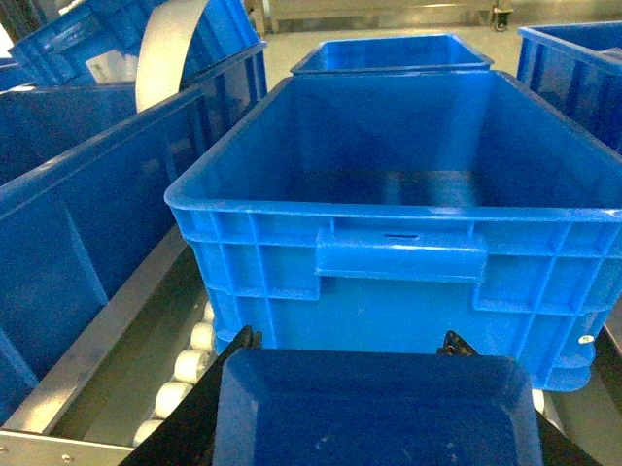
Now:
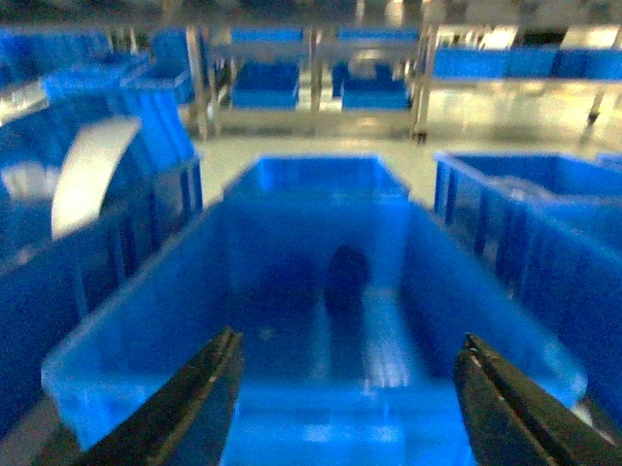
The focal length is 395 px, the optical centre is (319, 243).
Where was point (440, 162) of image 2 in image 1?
[526, 39]
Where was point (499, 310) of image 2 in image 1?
[590, 155]
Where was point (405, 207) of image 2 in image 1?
[486, 75]
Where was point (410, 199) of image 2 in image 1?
[492, 69]
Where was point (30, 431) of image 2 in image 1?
[148, 272]
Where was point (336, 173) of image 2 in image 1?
[406, 55]
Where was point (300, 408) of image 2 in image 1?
[390, 223]
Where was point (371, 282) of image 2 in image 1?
[443, 162]
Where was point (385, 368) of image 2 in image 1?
hidden
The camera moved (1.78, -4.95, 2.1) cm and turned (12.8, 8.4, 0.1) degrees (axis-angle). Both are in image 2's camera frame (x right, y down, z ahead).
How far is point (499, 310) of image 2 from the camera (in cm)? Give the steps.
In image 1: (590, 155)
Lens distortion: small
Without the rotation = (590, 155) rotated by (-12.8, -8.4, -0.1) degrees = (507, 248)
Shift in y = 248 - 310 = -62 px
Pixels from centre = 248 - 243 = 5 px
Depth = (focal length · move down - pixels from centre · move ahead) / shift = (395 · (-4.95) - 5 · 2.1) / (-62) = (-1955.25 - 10.5) / (-62) = -1965.75 / (-62) = 31.7 cm
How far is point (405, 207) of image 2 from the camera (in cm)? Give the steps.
In image 1: (486, 75)
Lens distortion: small
Without the rotation = (486, 75) rotated by (-12.8, -8.4, -0.1) degrees = (413, 177)
Shift in y = 177 - 207 = -30 px
Pixels from centre = 177 - 243 = -66 px
Depth = (focal length · move down - pixels from centre · move ahead) / shift = (395 · (-4.95) - (-66) · 2.1) / (-30) = (-1955.25 - (-138.6)) / (-30) = -1816.65 / (-30) = 60.6 cm
